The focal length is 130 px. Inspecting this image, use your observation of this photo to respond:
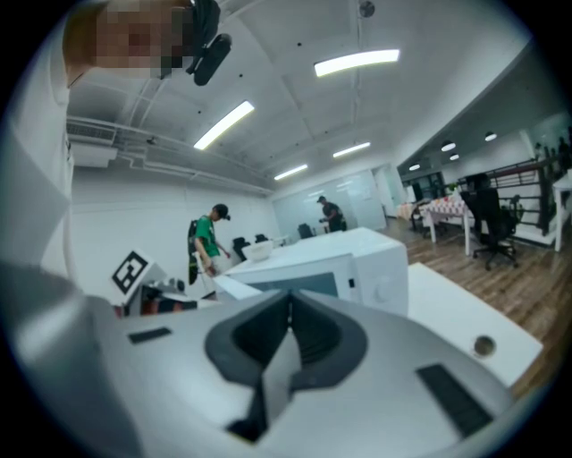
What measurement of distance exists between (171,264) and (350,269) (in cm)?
323.5

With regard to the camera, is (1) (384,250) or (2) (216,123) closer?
(1) (384,250)

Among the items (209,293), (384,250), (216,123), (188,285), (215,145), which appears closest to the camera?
(384,250)

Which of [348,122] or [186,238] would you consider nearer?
[186,238]

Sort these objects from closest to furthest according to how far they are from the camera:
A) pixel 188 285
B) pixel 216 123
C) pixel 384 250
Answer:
pixel 384 250 → pixel 216 123 → pixel 188 285

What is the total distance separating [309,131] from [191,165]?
11.856 ft

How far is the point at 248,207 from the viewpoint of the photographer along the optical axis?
192.57 inches

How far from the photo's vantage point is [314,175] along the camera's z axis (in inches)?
216.46

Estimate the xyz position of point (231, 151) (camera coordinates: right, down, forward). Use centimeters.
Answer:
(-186.2, -235.9, 376.6)

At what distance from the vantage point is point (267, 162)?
5.04m

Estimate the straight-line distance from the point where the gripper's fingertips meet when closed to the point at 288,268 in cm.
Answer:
19.7

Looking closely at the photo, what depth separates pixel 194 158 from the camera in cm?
284.2

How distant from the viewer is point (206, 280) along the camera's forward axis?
108.38 inches

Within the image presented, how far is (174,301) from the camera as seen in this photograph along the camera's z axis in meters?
0.11

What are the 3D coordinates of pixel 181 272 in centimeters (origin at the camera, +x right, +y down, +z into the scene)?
(-226.8, 98.0, 230.8)

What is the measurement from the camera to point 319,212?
539.7 cm

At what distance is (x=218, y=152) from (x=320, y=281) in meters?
4.61

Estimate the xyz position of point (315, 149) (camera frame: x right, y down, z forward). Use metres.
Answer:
(1.036, -3.000, 4.852)

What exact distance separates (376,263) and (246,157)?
5195mm

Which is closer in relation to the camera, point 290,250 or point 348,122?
point 290,250

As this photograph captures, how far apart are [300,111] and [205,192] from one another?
3.38m

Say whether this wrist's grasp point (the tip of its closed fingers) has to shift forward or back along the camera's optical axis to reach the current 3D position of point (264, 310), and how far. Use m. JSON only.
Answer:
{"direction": "back", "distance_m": 0.033}

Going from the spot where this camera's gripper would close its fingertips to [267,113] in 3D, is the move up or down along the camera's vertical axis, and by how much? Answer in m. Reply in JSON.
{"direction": "up", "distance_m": 2.799}

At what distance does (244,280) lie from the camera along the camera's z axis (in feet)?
1.10

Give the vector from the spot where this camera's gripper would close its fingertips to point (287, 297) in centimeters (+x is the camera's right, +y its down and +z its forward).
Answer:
(0.5, 0.3, -0.8)

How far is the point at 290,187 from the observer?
594.8 cm

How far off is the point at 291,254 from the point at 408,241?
3.42 metres
